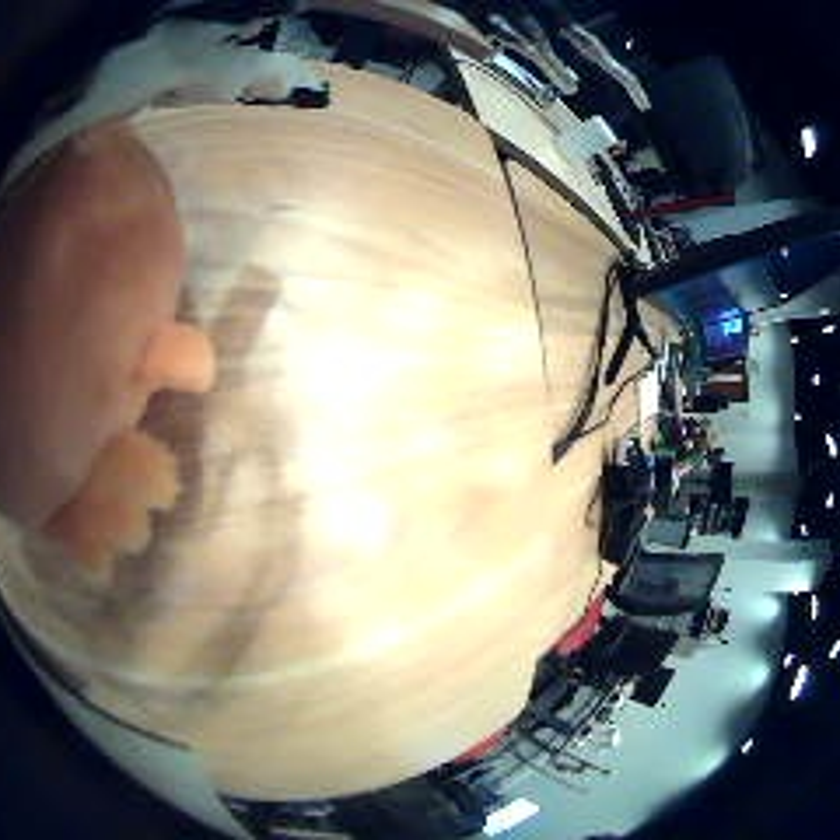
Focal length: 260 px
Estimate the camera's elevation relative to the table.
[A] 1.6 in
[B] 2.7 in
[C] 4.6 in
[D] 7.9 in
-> C
